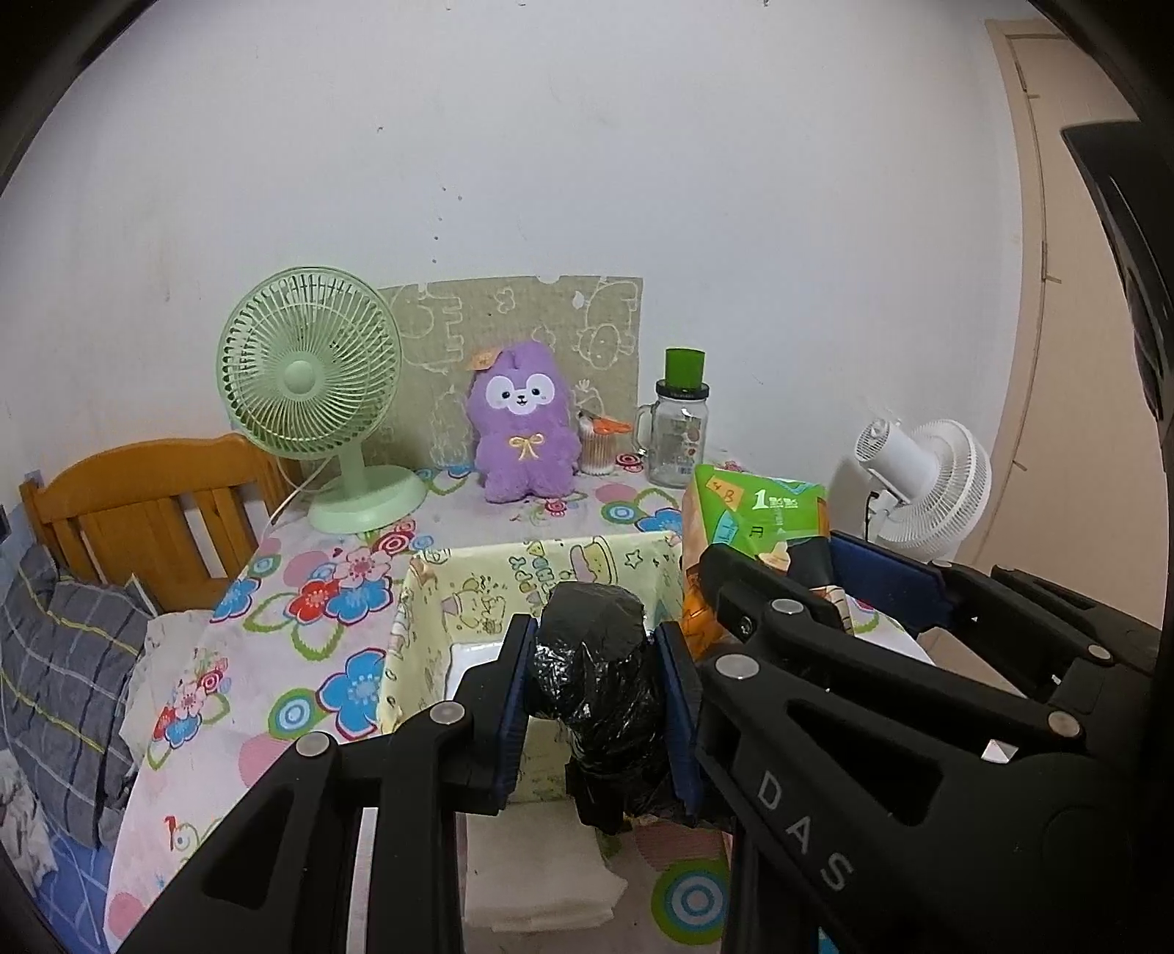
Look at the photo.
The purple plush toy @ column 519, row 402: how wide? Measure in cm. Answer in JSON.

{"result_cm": 12.3}

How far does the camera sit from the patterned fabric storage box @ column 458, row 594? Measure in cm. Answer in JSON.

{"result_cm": 32.0}

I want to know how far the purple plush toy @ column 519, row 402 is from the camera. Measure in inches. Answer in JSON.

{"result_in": 22.3}

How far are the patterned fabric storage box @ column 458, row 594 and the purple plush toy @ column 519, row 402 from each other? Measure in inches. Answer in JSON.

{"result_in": 12.5}

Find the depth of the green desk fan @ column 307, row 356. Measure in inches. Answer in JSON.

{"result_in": 14.2}

